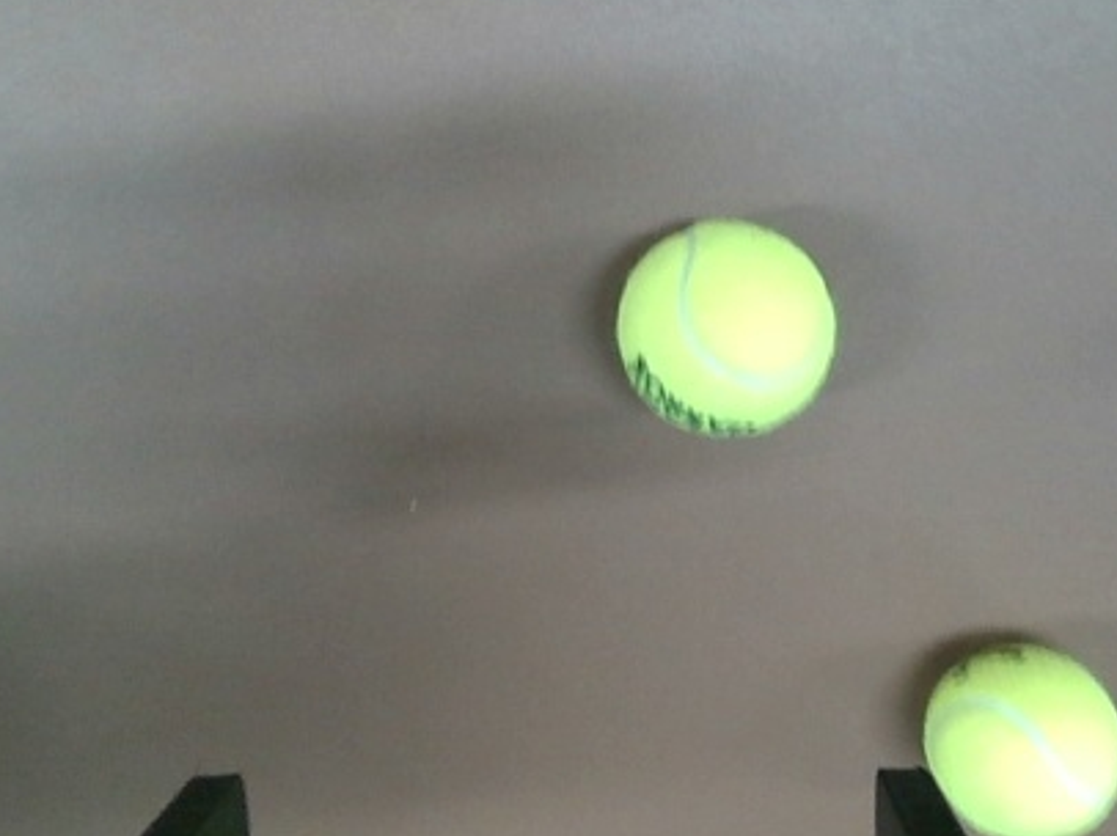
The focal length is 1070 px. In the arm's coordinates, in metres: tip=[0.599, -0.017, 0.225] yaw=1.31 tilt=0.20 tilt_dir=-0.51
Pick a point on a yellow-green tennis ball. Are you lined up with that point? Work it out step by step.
Yellow-green tennis ball: at (727, 312)
Going straight down, the gripper lands at: (627, 381)
Offset right in the image ≈ 0.033 m
Offset up in the image ≈ 0.037 m
Image right, in the arm's axes = (cos(yaw), sin(yaw)) = (cos(1.31), sin(1.31)) = (0.258, 0.966)
Image up, in the arm's axes = (-sin(yaw), cos(yaw)) = (-0.966, 0.258)
Move = offset right · image right + offset up · image up = 0.033 · (0.258, 0.966) + 0.037 · (-0.966, 0.258) = (-0.027, 0.041) m
New position = tip + move = (0.599, -0.017) + (-0.027, 0.041) = (0.572, 0.024) m
Distance to move = √((-0.027)² + 0.041²) = 0.049 m
Lined up (within 0.02 m)? 0.049 ≥ 0.02, so no
